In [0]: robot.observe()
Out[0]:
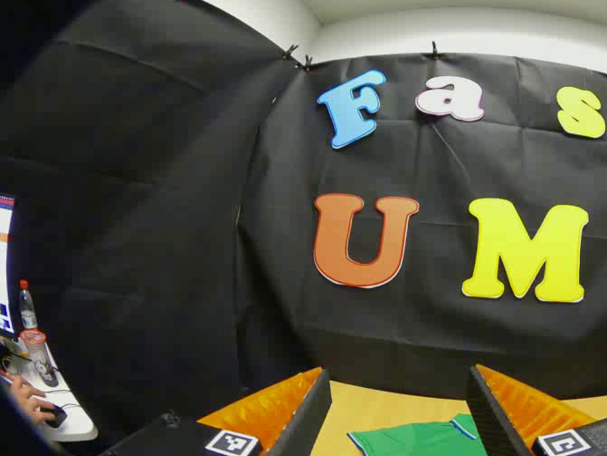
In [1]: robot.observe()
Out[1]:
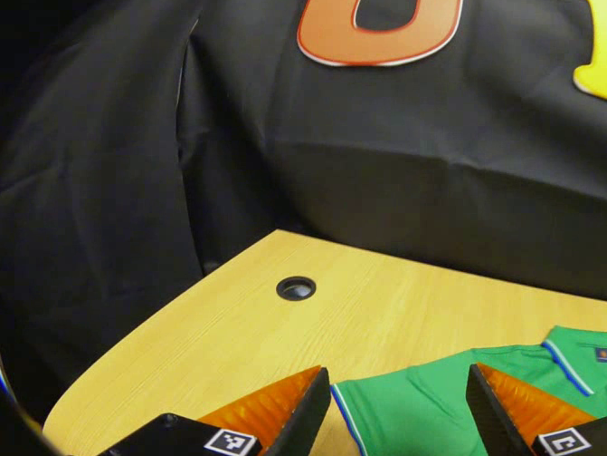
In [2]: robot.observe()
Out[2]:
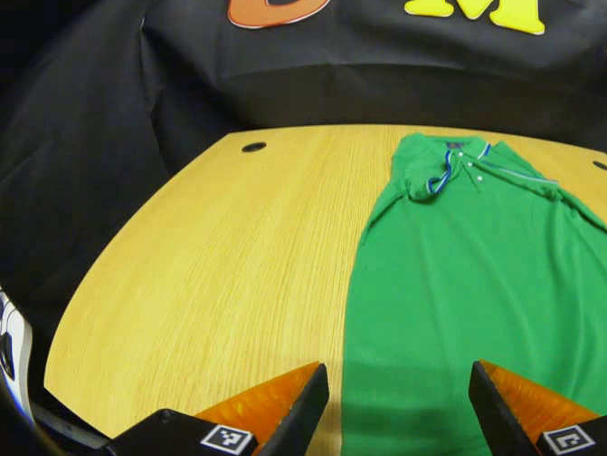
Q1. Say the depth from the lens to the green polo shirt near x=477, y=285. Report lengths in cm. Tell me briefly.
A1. About 20.0 centimeters from the camera.

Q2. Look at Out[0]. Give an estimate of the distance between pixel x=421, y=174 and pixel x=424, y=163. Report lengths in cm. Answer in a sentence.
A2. It's about 3.4 centimeters.

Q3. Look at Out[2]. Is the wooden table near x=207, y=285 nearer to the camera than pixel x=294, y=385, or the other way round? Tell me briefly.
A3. Closer: pixel x=294, y=385

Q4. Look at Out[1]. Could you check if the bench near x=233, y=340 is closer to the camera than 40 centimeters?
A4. Yep

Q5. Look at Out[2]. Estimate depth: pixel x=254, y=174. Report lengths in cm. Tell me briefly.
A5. About 45.4 centimeters.

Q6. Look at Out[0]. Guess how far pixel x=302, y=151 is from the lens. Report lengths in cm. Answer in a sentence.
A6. That's 80.8 centimeters.

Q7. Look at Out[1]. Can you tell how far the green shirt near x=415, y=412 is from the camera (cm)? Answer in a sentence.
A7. The depth is 17.5 centimeters.

